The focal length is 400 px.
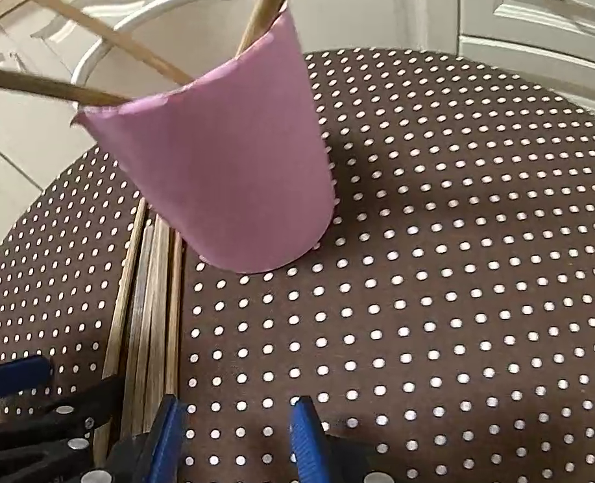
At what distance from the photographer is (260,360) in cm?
16.5

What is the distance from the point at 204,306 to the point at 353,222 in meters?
0.08

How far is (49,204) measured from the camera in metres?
0.25

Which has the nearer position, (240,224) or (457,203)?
(240,224)

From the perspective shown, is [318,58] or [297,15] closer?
[318,58]

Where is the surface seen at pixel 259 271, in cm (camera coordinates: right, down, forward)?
(-1.8, 1.4, 18.5)

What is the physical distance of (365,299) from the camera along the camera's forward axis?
171mm

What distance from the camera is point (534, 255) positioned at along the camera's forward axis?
166mm

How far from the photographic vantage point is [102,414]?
0.456 feet

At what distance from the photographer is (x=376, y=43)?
57.6 cm

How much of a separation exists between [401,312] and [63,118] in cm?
94.9

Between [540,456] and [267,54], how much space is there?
0.566ft

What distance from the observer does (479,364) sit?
0.483ft

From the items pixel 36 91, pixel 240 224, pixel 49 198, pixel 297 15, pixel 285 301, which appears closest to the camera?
pixel 36 91

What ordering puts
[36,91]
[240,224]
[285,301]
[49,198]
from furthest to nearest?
[49,198] → [285,301] → [240,224] → [36,91]

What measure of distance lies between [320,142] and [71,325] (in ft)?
0.53

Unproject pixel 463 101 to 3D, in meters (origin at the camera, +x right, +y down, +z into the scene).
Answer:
(0.103, -0.088, 0.221)

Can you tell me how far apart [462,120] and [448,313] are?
0.12 meters

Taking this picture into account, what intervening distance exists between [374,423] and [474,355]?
50mm

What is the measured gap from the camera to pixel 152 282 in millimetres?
193

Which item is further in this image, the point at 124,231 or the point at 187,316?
the point at 124,231

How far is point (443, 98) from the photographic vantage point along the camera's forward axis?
0.23m

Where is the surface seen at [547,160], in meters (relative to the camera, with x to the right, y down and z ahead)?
(0.141, -0.050, 0.190)
